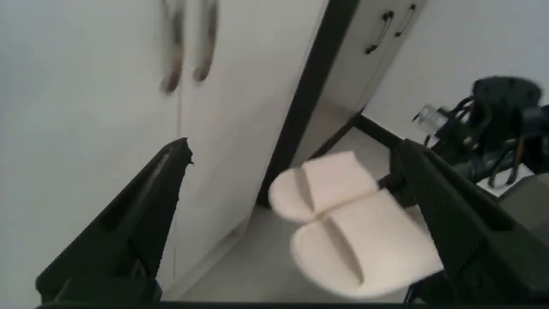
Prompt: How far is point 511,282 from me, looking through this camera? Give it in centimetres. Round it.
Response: Roughly 7 centimetres

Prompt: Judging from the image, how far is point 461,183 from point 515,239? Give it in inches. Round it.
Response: Roughly 1 inch

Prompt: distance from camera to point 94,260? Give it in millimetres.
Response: Roughly 68 millimetres

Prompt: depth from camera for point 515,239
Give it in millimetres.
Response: Roughly 75 millimetres

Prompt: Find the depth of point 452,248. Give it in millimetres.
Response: Roughly 89 millimetres

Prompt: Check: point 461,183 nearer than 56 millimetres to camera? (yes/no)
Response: No

